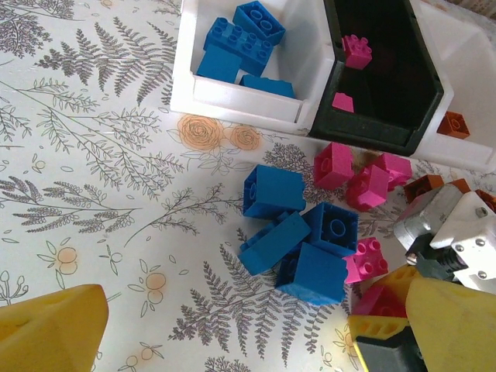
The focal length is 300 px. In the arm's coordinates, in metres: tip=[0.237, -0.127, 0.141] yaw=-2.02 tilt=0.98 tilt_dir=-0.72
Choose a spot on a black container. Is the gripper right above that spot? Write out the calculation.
Black container: at (364, 136)
Where the gripper would land: (186, 322)
Error right in the picture ≈ 0.146 m
Error up in the picture ≈ 0.159 m
Picture right, in the arm's axes = (cos(yaw), sin(yaw)) = (cos(-2.02), sin(-2.02)) = (-0.434, -0.901)
Picture up, in the arm's axes = (-sin(yaw), cos(yaw)) = (0.901, -0.434)
Move = error right * picture right + error up * picture up = 0.146 * (-0.434, -0.901) + 0.159 * (0.901, -0.434) = (0.080, -0.201) m
New position = tip + move = (0.237, -0.127) + (0.080, -0.201) = (0.317, -0.328) m
Length of the move = sqrt(0.080^2 + (-0.201)^2) = 0.216 m
Lined up (within 0.02 m)? 0.216 >= 0.02, so no
